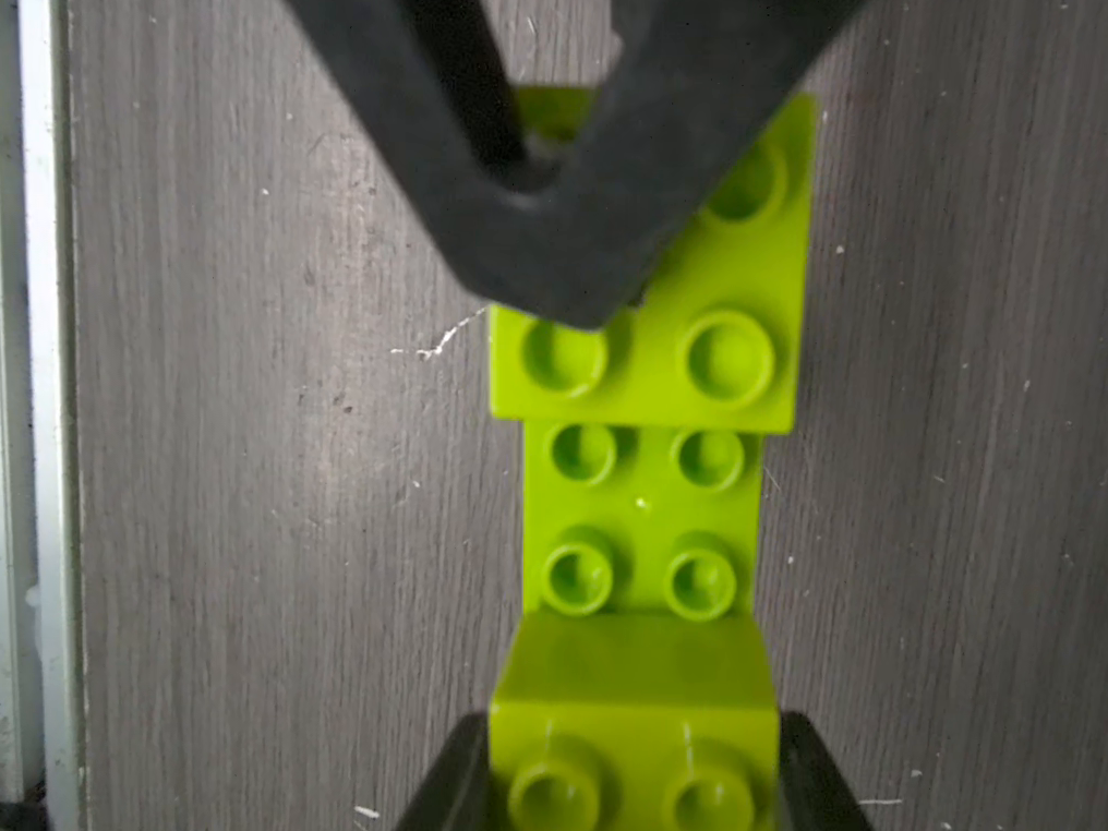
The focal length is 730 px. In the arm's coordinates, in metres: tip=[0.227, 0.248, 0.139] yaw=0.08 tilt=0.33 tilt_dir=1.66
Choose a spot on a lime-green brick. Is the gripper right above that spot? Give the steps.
Lime-green brick: at (637, 500)
Where the gripper would land: (653, 444)
Offset right in the picture: about -0.003 m
Offset up in the picture: about 0.029 m (as if seen from straight overhead; perspective puts the point's pixel below the landing spot)
Picture right, in the arm's axes = (cos(yaw), sin(yaw)) = (cos(0.08), sin(0.08)) = (0.997, 0.080)
Picture up, in the arm's axes = (-sin(yaw), cos(yaw)) = (-0.080, 0.997)
Move = offset right * picture right + offset up * picture up = -0.003 * (0.997, 0.080) + 0.029 * (-0.080, 0.997) = (-0.005, 0.029) m
New position = tip + move = (0.227, 0.248) + (-0.005, 0.029) = (0.222, 0.277) m
Distance to move = sqrt((-0.005)^2 + 0.029^2) = 0.029 m
Lined up (within 0.02 m)? 0.029 >= 0.02, so no
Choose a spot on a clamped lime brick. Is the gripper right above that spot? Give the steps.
Clamped lime brick: at (696, 359)
Where the gripper would land: (653, 444)
Offset right in the picture: about 0.004 m
Offset up in the picture: about 0.050 m
Picture right, in the arm's axes = (cos(yaw), sin(yaw)) = (cos(0.08), sin(0.08)) = (0.997, 0.080)
Picture up, in the arm's axes = (-sin(yaw), cos(yaw)) = (-0.080, 0.997)
Move = offset right * picture right + offset up * picture up = 0.004 * (0.997, 0.080) + 0.050 * (-0.080, 0.997) = (0.000, 0.050) m
New position = tip + move = (0.227, 0.248) + (0.000, 0.050) = (0.227, 0.298) m
Distance to move = sqrt(0.000^2 + 0.050^2) = 0.050 m
Lined up (within 0.02 m)? 0.050 >= 0.02, so no
